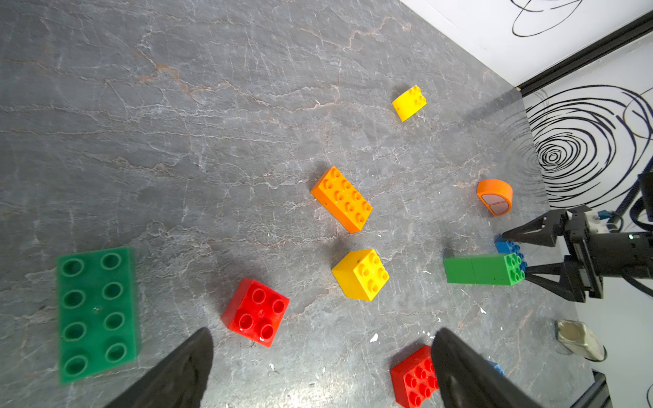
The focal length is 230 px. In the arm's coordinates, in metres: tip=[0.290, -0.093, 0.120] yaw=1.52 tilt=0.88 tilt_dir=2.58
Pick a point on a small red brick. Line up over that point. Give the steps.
Small red brick: pixel (255, 310)
Where the gripper would land: (269, 312)
Gap right in the picture ≈ -0.009 m
Gap up in the picture ≈ 0.002 m
Picture right, in the arm's axes = (cos(yaw), sin(yaw)) = (cos(1.52), sin(1.52)) = (0.051, 0.999)
Picture up, in the arm's axes = (-sin(yaw), cos(yaw)) = (-0.999, 0.051)
Move = gap right × picture right + gap up × picture up = -0.009 × (0.051, 0.999) + 0.002 × (-0.999, 0.051) = (-0.002, -0.009) m
New position = tip + move = (0.290, -0.093) + (-0.002, -0.009) = (0.288, -0.102) m
Length of the move = √((-0.002)² + (-0.009)²) = 0.009 m
Lined up before moving (within 0.02 m)? 0.009 < 0.02, so yes
